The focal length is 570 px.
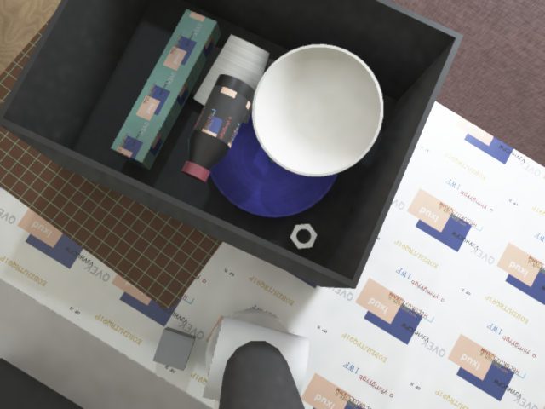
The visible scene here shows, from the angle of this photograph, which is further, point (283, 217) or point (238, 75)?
point (283, 217)

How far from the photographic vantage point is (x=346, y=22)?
2.248 ft

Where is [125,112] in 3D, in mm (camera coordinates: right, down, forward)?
(-207, -129, 797)

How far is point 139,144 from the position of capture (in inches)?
28.33

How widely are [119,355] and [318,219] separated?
0.77m

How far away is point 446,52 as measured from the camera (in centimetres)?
63.1

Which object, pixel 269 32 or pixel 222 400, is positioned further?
pixel 269 32

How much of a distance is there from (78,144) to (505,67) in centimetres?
76.6

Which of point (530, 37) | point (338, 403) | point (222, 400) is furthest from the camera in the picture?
point (530, 37)

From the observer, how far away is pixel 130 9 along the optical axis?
76.3 cm

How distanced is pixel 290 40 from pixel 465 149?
300 millimetres

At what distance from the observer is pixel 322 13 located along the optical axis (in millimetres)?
689

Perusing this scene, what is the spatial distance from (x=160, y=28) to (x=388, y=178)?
0.41 m

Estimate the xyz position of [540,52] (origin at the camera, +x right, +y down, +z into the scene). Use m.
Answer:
(0.452, -0.257, 0.955)

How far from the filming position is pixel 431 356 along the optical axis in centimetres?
78.6

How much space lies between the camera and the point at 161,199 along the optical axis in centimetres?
57.9

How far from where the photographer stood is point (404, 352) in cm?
78.4

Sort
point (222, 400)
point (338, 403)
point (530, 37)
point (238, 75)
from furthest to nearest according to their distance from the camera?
point (530, 37) → point (338, 403) → point (238, 75) → point (222, 400)

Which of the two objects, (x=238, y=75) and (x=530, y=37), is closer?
(x=238, y=75)

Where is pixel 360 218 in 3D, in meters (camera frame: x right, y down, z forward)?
(0.107, 0.017, 0.686)

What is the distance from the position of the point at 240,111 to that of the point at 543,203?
0.48 meters

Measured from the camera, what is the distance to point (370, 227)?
60.2cm

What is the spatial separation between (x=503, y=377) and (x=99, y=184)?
0.62 meters
